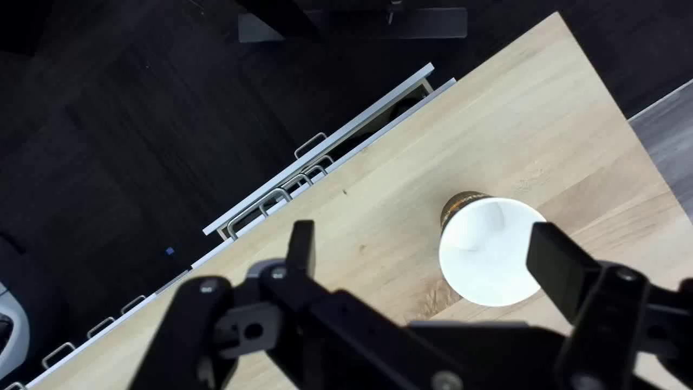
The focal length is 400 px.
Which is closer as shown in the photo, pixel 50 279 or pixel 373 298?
pixel 373 298

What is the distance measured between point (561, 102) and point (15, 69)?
1.725 metres

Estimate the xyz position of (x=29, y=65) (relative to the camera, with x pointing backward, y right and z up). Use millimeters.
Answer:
(-1373, -1105, 451)

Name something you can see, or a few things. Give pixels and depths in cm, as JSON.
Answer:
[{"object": "cup", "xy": [490, 252], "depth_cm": 40.1}]

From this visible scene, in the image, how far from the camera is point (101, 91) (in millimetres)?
1361

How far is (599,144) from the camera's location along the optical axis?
39.0 cm

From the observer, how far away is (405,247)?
431 millimetres

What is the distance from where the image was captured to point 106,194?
1.427 m

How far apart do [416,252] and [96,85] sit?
1.392m

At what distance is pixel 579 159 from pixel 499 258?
128mm

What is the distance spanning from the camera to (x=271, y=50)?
127.2 centimetres

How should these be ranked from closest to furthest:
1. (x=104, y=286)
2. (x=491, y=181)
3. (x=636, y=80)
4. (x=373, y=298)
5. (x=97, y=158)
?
(x=491, y=181)
(x=373, y=298)
(x=636, y=80)
(x=97, y=158)
(x=104, y=286)

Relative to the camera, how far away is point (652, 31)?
115.8cm

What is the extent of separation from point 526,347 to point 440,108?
0.339 m

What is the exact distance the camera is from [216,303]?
0.100m

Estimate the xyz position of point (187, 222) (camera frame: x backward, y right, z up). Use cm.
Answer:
(-141.1, -57.6, -9.2)

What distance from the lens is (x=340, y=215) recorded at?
0.433 meters

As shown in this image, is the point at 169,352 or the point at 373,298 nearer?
the point at 169,352
